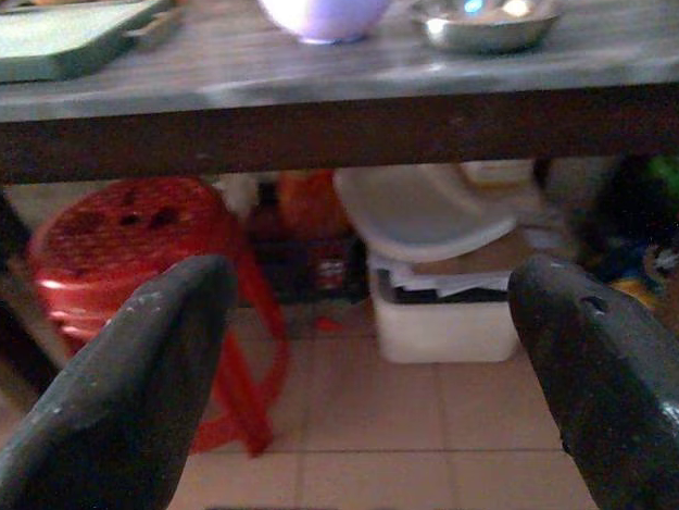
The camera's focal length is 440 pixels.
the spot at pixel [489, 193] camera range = 910 millimetres.
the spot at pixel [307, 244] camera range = 983 millimetres.
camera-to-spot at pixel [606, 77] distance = 328 millimetres.
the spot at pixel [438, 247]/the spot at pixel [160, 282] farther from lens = The spot at pixel [438, 247].
